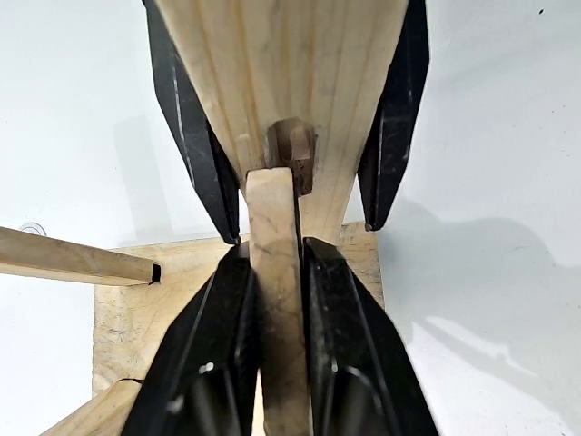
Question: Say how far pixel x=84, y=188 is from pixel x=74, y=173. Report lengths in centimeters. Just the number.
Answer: 2.2

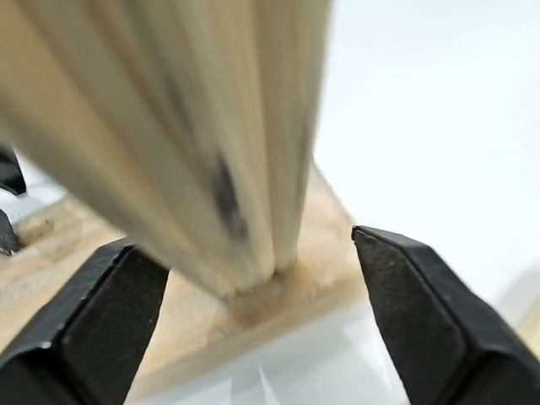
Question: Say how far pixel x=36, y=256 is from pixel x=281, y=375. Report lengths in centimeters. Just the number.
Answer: 16.7

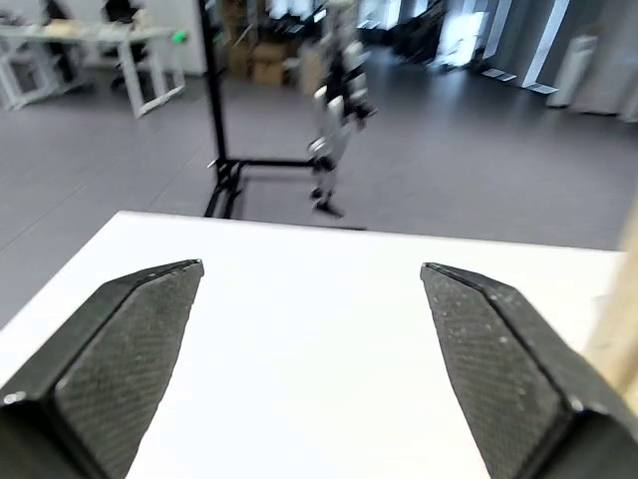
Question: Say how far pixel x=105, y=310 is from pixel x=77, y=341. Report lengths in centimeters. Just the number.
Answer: 0.9

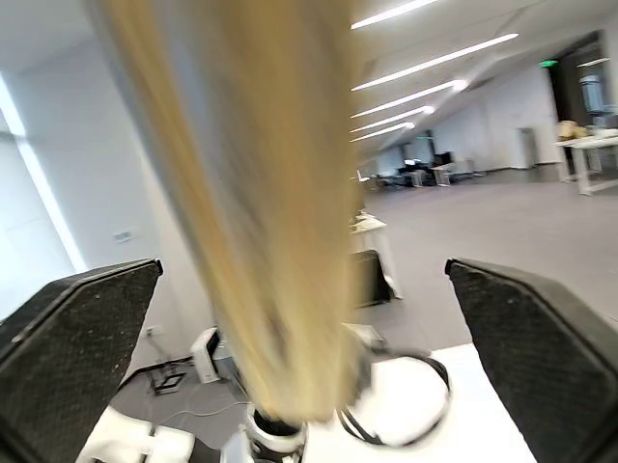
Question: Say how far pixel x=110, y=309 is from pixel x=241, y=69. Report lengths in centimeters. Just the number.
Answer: 6.6

